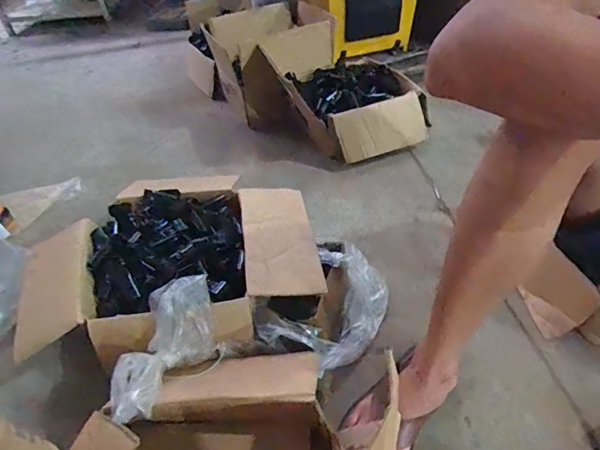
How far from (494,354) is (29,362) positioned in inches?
33.46

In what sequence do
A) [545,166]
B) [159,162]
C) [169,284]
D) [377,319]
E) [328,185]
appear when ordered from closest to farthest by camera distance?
[545,166] < [169,284] < [377,319] < [328,185] < [159,162]

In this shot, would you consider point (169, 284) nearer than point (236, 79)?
Yes

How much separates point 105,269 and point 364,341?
503 millimetres

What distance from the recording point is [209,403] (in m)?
0.62

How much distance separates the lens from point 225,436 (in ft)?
2.24

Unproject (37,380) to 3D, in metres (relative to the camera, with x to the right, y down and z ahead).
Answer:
(-0.484, 0.286, 0.820)

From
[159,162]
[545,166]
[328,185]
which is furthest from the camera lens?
[159,162]

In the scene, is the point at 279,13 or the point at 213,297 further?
the point at 279,13

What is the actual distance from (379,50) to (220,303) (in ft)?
4.17

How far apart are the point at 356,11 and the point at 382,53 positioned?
0.647 feet

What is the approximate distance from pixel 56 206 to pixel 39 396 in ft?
1.96

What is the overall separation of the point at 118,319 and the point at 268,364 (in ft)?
0.86

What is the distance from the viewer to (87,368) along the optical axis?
2.695 ft

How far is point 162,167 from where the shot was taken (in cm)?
133.7

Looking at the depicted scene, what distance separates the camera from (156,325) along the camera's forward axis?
712mm

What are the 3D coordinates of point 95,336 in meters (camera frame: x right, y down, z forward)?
(-0.340, 0.186, 0.740)

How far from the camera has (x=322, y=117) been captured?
1.22 meters

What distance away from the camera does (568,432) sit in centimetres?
67.0

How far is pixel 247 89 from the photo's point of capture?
148.4 centimetres

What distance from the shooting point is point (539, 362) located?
76.1 cm

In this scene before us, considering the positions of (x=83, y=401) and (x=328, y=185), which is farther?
(x=328, y=185)

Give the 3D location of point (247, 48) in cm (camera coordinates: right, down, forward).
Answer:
(-15.5, -52.7, 132.4)
